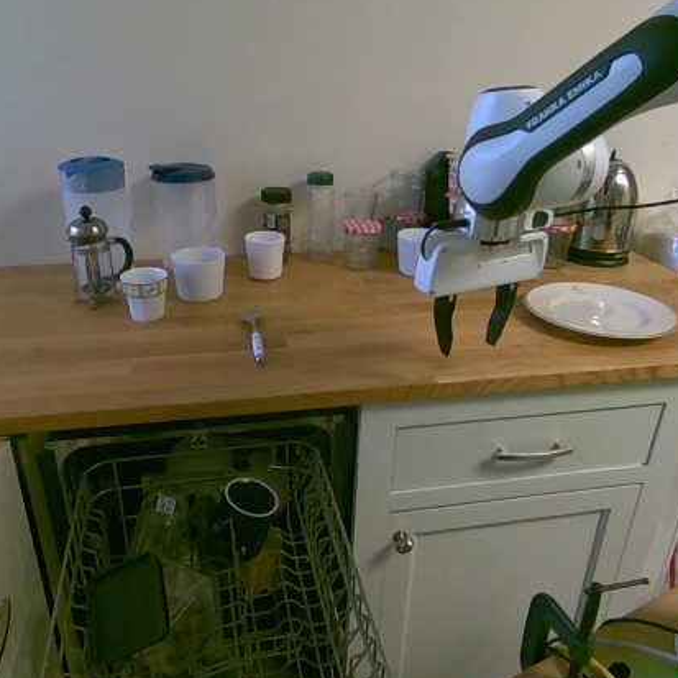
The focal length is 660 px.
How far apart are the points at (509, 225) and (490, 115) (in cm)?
13.6
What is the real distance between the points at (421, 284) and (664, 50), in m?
0.374
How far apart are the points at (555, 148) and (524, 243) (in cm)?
26.3
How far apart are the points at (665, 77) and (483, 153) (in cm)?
17.6
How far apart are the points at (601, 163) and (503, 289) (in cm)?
23.3
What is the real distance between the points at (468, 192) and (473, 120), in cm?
14.0
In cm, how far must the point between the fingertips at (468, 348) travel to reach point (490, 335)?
4.2
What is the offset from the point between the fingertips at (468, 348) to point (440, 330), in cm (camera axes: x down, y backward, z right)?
-2.6, 3.5, -4.8
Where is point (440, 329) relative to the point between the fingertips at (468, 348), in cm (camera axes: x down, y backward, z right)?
-2.8, 3.6, -4.9
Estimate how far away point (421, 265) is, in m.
0.846
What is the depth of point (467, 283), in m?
0.863
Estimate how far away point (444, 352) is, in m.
0.915
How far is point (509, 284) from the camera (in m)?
0.908
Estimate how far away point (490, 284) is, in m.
0.883
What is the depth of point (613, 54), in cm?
57.8
